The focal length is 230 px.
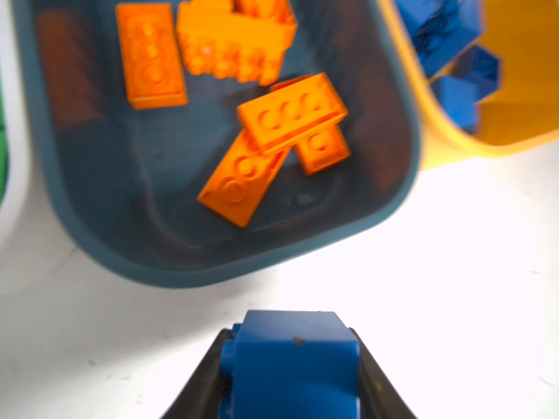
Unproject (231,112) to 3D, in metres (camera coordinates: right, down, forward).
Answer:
(-0.034, -0.065, 0.168)

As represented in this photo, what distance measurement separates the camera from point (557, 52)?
174 mm

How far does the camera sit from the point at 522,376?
0.182 metres

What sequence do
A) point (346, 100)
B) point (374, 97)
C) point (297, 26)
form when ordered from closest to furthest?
point (374, 97) < point (346, 100) < point (297, 26)

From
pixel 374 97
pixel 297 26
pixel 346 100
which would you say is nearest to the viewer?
pixel 374 97

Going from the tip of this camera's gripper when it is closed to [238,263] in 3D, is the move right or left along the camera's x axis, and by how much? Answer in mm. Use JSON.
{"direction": "left", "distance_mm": 18}

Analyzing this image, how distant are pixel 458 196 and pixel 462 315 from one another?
0.091 m

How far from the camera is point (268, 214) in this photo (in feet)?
0.526

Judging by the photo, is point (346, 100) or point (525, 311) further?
point (525, 311)

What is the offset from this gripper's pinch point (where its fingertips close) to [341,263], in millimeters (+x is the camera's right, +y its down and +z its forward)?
(43, -13, 74)

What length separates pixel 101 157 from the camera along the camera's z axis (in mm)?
112

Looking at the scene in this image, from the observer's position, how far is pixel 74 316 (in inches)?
5.28

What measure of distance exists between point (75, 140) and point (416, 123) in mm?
156

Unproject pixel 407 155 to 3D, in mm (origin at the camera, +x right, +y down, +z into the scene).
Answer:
(67, -27, 121)

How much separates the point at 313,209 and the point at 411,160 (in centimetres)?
6.9

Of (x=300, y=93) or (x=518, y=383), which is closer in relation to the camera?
(x=300, y=93)

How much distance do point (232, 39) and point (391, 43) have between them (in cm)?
9.3

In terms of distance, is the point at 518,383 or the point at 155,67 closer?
the point at 155,67

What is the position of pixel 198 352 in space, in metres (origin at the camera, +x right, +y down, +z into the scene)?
(-0.048, 0.079, 0.142)

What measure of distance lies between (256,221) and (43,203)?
0.100 meters

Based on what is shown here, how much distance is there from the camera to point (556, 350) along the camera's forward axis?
192 mm

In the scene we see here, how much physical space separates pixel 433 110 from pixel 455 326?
154 mm

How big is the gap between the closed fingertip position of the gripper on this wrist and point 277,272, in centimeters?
6.5

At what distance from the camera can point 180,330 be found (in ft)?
0.467

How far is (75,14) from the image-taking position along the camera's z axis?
4.87 inches

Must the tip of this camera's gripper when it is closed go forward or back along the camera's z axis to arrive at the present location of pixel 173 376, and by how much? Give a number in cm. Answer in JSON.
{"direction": "forward", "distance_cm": 4.3}

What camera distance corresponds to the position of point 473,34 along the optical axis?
173 millimetres
